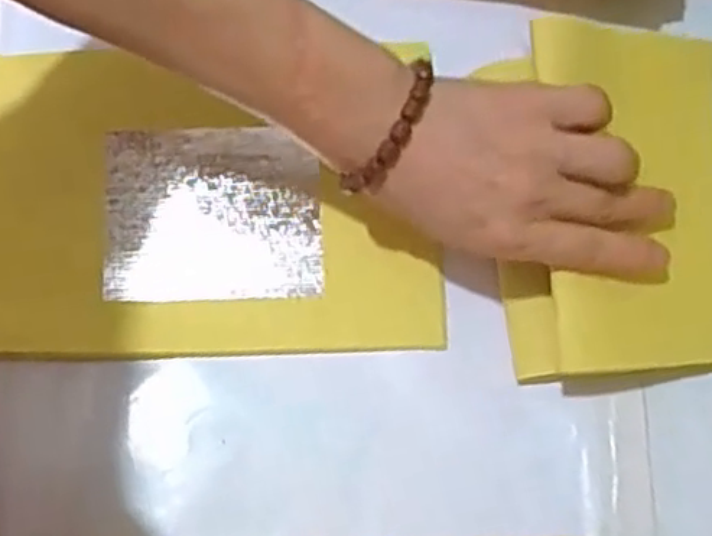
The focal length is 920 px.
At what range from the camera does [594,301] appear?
44.1 cm

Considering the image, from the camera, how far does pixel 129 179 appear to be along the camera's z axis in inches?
18.05

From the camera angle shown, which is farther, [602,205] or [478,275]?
[478,275]

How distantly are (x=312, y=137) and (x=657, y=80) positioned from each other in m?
0.187

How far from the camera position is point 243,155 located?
46.5 cm

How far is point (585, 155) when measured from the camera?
383mm

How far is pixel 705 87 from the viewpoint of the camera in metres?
0.456

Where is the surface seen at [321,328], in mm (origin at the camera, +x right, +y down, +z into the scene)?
(-17, 29, 444)

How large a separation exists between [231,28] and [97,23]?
48 mm

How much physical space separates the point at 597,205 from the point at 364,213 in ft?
0.393

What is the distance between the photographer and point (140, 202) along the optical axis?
1.491 feet

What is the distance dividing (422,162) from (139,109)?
16.4 cm

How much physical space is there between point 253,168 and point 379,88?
11.8cm

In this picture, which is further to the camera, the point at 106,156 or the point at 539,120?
the point at 106,156

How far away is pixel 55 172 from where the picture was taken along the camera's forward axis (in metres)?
0.452

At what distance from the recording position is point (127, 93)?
18.22 inches

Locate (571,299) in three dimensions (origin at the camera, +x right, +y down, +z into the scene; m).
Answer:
(0.103, 0.015, 0.441)

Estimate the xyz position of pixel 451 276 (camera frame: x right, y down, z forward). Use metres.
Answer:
(0.048, 0.004, 0.459)

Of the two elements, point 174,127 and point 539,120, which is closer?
point 539,120

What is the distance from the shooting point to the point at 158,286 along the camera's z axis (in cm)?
44.4

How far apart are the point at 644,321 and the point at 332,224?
0.157 metres
